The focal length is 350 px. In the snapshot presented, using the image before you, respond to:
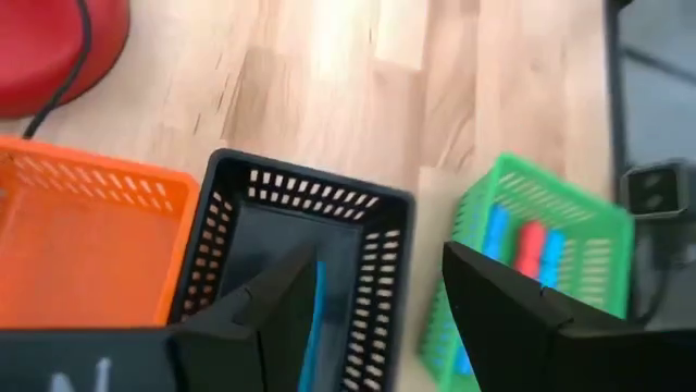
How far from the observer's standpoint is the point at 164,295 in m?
0.156

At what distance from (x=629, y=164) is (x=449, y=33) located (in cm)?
21.0

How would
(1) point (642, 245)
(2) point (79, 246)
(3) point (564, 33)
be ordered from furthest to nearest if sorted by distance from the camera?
(3) point (564, 33) > (1) point (642, 245) > (2) point (79, 246)

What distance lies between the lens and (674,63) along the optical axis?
1.207 ft

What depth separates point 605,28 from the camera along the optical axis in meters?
0.361

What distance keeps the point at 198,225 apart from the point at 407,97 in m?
0.185

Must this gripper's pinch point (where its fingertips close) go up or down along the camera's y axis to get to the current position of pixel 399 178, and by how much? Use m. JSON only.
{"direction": "up", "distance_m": 0.035}

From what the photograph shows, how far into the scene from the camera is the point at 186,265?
163 mm

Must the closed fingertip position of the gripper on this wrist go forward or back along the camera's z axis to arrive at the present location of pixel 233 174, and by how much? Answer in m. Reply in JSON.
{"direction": "forward", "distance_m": 0.083}

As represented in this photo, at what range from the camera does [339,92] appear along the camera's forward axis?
261mm

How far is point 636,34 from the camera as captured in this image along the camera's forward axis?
0.367 m

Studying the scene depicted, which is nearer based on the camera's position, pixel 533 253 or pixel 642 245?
pixel 533 253

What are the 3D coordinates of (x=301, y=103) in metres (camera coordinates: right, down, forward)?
(-0.035, -0.068, 0.251)

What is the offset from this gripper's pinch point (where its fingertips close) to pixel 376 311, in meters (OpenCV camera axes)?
(0.005, 0.046, 0.093)

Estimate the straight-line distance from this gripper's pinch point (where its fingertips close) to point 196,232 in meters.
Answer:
0.101

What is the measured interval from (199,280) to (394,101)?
0.186 meters

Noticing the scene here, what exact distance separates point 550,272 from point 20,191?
34.3 centimetres

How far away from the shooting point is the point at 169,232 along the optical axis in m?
0.210

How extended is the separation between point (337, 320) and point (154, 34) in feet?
0.734

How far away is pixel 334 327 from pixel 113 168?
0.153 metres

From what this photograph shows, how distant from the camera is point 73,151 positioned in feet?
0.514

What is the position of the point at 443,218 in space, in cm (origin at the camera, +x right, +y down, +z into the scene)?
(6.9, 1.4, 26.5)

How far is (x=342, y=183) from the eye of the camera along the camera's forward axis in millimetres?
191

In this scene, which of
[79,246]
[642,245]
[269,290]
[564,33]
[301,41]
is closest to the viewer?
[269,290]

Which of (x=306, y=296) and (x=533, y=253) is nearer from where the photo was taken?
(x=306, y=296)

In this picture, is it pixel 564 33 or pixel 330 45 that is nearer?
pixel 330 45

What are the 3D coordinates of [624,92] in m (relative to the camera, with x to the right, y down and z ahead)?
(0.273, -0.107, 0.347)
